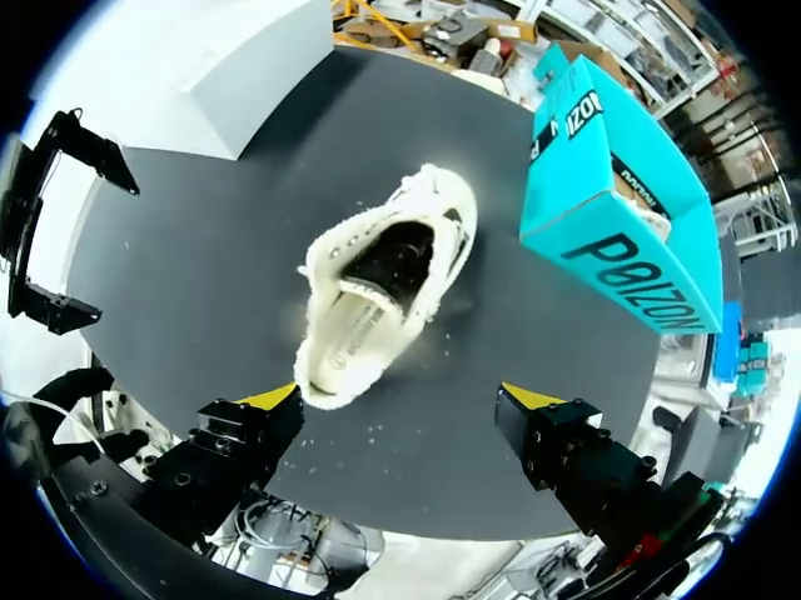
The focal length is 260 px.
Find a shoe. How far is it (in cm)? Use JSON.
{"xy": [379, 271], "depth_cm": 19.9}
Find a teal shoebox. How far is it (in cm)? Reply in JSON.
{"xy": [598, 146], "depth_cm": 16.0}
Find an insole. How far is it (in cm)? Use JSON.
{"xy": [357, 331], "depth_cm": 24.2}
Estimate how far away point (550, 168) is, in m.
0.252
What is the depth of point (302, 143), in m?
0.281
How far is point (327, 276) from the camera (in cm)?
18.8
